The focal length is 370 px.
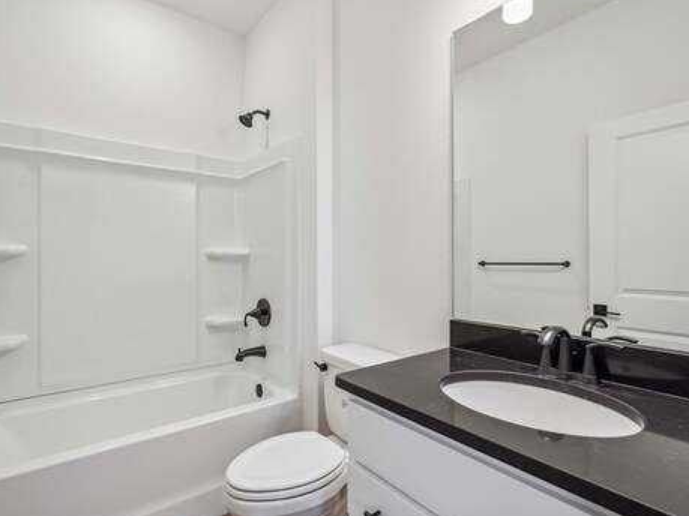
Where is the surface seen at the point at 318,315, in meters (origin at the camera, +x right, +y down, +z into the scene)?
(-0.14, 0.29, 1.86)

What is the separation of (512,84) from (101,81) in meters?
2.15

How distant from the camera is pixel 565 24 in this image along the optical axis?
3.58 feet

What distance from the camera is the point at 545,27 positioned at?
1139mm

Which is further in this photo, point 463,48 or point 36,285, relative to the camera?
point 36,285

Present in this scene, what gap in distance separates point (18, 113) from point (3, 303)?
97 cm

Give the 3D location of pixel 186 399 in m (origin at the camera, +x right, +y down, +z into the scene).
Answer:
(-0.96, 0.86, 2.17)

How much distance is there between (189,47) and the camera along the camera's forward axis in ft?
7.64

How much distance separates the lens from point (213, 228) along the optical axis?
2433 mm

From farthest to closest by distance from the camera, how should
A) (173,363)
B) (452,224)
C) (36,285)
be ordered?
1. (173,363)
2. (36,285)
3. (452,224)

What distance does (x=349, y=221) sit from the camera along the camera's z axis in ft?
6.08

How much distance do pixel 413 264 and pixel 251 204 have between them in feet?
4.30

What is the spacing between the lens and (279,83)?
2175 millimetres

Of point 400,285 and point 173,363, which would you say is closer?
point 400,285

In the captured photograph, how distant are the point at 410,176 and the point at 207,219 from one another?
147 centimetres

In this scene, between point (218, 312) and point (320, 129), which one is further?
point (218, 312)

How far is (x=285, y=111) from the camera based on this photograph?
2.12 metres

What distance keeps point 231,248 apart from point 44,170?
109 centimetres

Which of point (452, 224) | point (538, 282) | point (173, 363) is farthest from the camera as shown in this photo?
point (173, 363)

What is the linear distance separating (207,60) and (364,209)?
1.61 metres

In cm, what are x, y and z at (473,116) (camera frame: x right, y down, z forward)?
(45, -50, 131)

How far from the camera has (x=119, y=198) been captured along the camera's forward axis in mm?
2077

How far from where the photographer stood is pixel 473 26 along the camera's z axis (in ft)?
4.27
